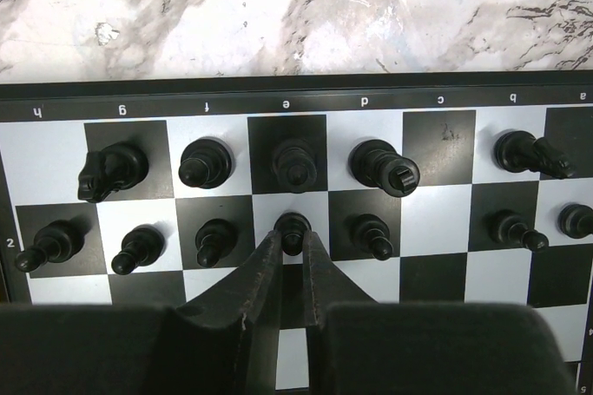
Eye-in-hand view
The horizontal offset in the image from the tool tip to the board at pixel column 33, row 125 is 100 mm to the left.
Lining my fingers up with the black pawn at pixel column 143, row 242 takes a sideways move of 60 mm to the left.
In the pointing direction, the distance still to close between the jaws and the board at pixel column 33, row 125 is 31 mm.
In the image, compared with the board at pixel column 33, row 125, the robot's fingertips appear lower.
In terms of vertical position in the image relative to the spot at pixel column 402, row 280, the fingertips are further up.
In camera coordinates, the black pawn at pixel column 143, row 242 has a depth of 151 mm.
